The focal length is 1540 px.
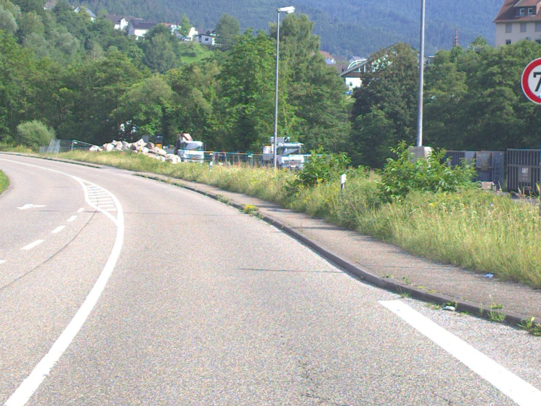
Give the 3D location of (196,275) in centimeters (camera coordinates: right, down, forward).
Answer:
(-105, 102, 2204)

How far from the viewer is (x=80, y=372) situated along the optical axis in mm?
11834

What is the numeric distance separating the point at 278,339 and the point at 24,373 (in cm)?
290

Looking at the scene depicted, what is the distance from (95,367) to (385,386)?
2.44 meters

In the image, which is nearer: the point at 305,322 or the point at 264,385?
the point at 264,385

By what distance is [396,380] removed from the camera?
11.3m

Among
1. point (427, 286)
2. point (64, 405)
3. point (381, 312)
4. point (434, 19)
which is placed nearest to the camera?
point (64, 405)

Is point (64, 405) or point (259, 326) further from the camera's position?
point (259, 326)

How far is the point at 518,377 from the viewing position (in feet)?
37.3

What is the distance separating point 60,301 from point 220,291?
2324mm

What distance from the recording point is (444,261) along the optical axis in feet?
73.6

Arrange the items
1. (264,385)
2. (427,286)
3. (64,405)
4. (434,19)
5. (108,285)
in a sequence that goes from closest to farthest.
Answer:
(64,405) → (264,385) → (427,286) → (108,285) → (434,19)

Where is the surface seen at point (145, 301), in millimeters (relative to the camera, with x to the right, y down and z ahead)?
(-1455, 1132, 18007)

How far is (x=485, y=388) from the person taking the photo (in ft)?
35.6

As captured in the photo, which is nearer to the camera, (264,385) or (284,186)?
(264,385)

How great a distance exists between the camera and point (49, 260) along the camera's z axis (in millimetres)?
25704

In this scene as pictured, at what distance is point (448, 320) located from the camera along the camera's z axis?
611 inches

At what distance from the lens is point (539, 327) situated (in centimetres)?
1402

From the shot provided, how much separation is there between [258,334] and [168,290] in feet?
16.8

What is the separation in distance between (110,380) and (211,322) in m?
4.06

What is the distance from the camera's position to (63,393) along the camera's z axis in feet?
35.7

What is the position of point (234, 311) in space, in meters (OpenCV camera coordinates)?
(-0.39, 1.16, 16.64)

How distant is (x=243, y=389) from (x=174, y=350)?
8.13 ft
